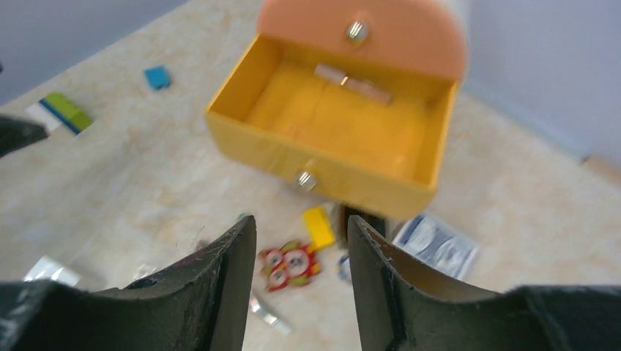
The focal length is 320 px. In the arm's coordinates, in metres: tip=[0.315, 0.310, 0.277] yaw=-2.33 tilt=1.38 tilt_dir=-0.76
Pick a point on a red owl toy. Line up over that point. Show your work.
Red owl toy: at (290, 263)
Where the gripper would land: (301, 303)
Offset right in the image ≈ -0.014 m
Offset up in the image ≈ 0.043 m
Image right, in the arm's axes = (cos(yaw), sin(yaw)) = (cos(-2.33), sin(-2.33)) = (-0.688, -0.725)
Image up, in the arm's axes = (-sin(yaw), cos(yaw)) = (0.725, -0.688)
Move = offset right * image right + offset up * image up = -0.014 * (-0.688, -0.725) + 0.043 * (0.725, -0.688) = (0.041, -0.019) m
Goal = tip + move = (0.315, 0.310) + (0.041, -0.019) = (0.356, 0.291) m
Length of the move = sqrt(0.041^2 + (-0.019)^2) = 0.045 m
Lined up already (within 0.02 m)? 0.045 >= 0.02, so no
